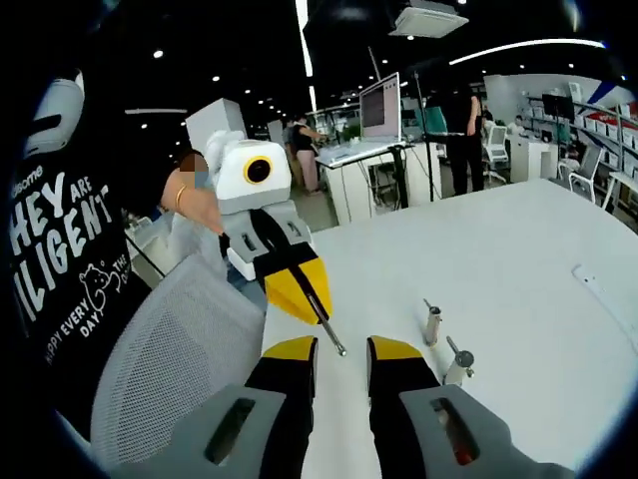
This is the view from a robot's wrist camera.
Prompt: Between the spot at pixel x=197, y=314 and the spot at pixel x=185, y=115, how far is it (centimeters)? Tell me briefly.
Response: Somewhere around 531.6 cm.

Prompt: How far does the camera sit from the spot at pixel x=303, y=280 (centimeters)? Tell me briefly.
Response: Roughly 16.3 cm from the viewpoint.

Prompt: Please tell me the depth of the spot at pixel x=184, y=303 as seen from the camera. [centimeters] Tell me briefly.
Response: Roughly 25.0 cm from the viewpoint.

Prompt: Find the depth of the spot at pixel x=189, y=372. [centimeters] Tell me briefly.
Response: Looks like 20.3 cm.

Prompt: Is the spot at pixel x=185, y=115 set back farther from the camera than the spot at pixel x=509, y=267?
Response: Yes.

